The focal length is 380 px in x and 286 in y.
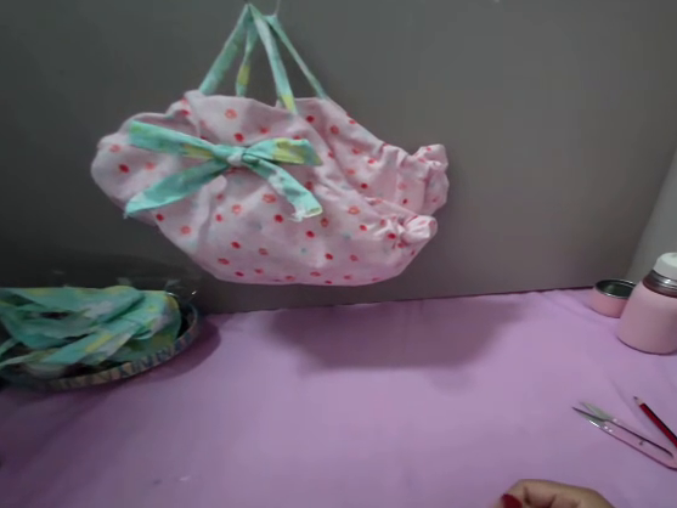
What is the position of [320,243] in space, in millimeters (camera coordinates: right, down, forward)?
(-13, -11, 345)

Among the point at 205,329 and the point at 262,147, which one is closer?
the point at 262,147

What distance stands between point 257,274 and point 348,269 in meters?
0.080

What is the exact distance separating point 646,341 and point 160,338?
563 millimetres

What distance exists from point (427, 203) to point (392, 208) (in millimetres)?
47

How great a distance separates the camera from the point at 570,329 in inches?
16.80

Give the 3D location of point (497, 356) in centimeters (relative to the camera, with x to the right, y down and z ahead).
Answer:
(18.1, 15.9, 40.1)

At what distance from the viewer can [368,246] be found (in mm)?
337

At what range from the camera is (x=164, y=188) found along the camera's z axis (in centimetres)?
35.3

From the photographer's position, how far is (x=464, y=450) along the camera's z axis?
0.281 meters

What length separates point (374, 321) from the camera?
522 millimetres

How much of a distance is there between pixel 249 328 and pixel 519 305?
37.7 cm

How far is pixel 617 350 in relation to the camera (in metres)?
0.368

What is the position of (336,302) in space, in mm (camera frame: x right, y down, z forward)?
(-3, 97, 585)

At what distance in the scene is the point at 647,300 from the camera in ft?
1.142

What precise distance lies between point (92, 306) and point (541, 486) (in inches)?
18.45

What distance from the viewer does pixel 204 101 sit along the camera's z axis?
0.348 metres

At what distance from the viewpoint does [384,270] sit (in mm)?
357

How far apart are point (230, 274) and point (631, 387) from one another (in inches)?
16.82
